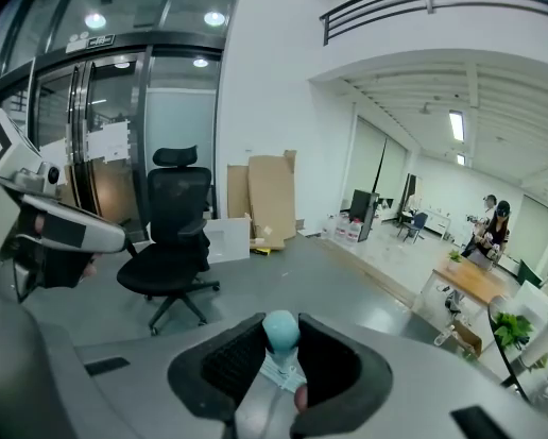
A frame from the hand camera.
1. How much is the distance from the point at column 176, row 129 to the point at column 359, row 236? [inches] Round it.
134 inches
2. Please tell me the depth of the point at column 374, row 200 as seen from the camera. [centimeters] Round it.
278 centimeters
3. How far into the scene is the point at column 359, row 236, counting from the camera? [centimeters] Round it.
286 centimeters
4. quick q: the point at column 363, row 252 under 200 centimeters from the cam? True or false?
false
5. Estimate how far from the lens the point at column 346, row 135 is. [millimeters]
2513 millimeters
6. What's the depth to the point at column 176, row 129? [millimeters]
1713 millimeters
